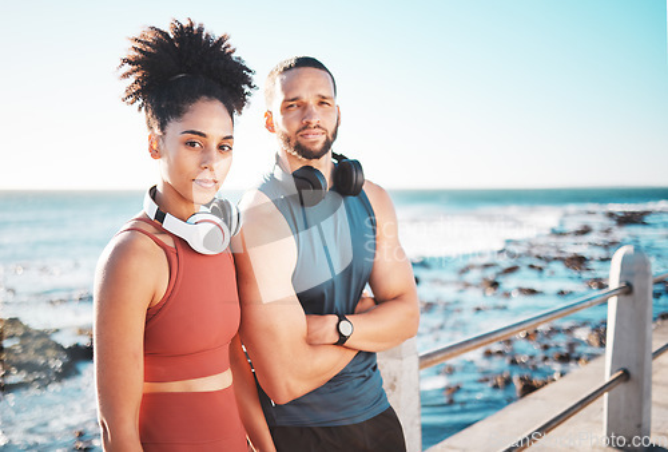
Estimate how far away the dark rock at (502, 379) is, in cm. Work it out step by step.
Endpoints: (490, 380), (511, 380)
True span ≈ 33.4 cm
Apparent span = 511 - 490 = 21 px
Focal length ≈ 540 px
Depth = focal length × true span / apparent span = 540 × 33.4 / 21 = 858.9 cm
